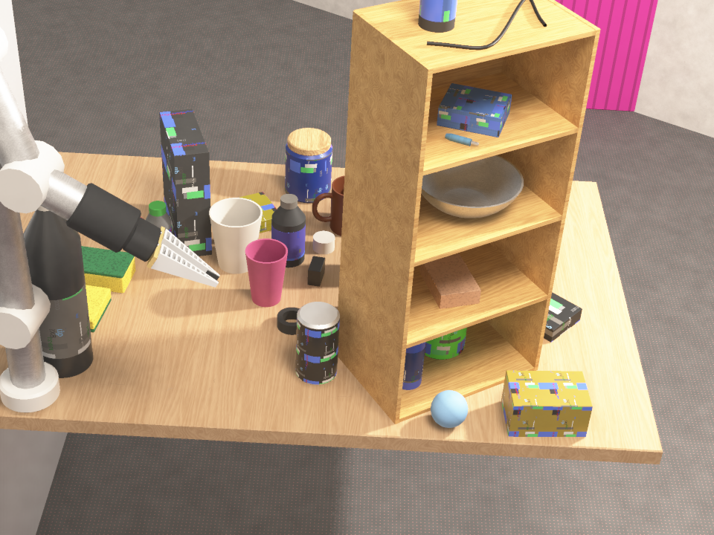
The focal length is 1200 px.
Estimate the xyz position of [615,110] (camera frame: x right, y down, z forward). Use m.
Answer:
(0.927, -0.564, 4.320)

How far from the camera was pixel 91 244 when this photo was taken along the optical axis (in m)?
2.169

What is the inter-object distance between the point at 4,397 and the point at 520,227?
81.0 cm

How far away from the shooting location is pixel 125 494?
274.7 centimetres

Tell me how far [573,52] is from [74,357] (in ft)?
2.892

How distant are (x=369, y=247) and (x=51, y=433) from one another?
4.210ft

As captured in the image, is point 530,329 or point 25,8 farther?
point 25,8

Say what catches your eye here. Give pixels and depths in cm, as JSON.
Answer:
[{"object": "bottle", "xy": [290, 229], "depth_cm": 209.3}, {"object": "ball", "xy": [449, 409], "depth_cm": 180.0}]

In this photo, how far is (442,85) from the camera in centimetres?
175.8

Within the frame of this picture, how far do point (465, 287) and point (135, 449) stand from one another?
51.69 inches

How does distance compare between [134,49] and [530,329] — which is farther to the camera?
[134,49]

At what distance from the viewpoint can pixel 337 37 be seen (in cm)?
468.6

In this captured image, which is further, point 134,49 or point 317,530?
point 134,49

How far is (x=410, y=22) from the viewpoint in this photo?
5.193 feet

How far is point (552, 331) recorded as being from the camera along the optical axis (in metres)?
1.997

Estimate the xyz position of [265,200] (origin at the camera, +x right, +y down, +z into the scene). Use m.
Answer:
(-0.173, -0.127, 2.264)

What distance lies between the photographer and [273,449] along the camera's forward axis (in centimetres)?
288.4

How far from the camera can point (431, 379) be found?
6.273 ft
